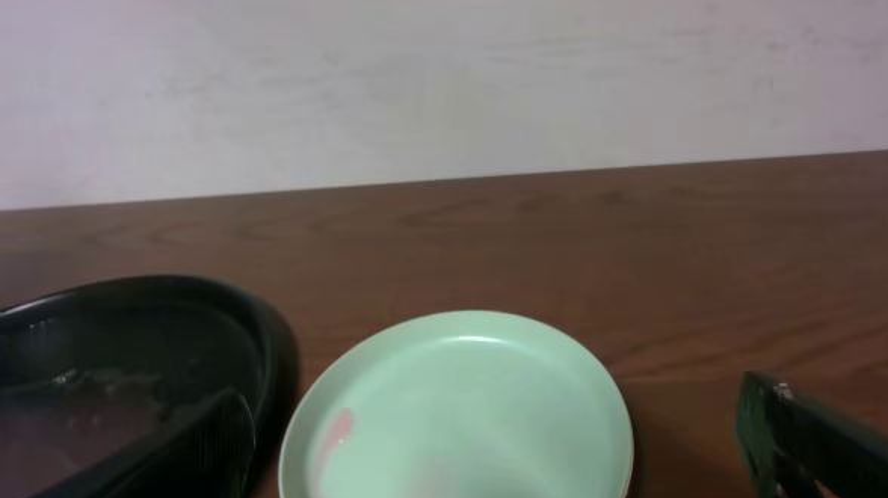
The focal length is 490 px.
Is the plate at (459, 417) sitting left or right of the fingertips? Left.
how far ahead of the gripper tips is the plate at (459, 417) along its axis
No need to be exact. About 0.15 meters.
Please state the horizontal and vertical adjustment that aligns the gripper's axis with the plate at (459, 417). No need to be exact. Left: 0.01 meters, then down: 0.15 meters.
